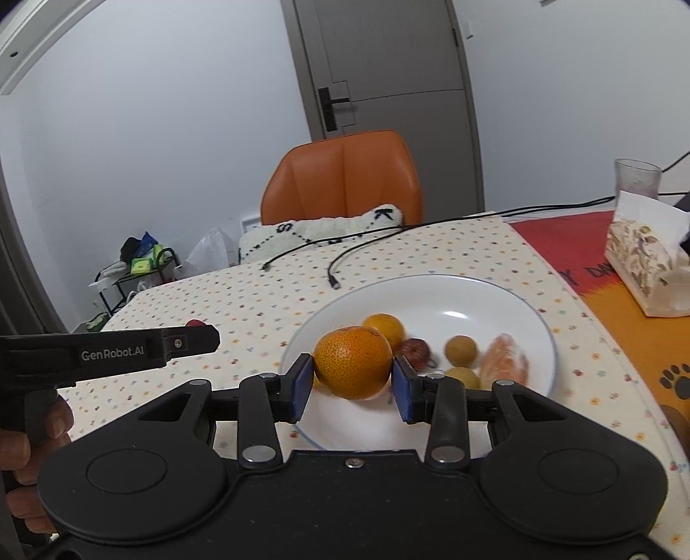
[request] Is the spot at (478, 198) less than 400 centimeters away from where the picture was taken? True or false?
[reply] True.
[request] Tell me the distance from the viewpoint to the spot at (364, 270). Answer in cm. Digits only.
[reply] 43.5
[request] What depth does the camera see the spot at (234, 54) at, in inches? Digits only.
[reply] 50.9
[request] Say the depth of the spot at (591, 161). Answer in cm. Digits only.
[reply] 71.8
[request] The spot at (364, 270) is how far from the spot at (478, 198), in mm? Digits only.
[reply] 1534
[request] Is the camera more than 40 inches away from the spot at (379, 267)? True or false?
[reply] False.
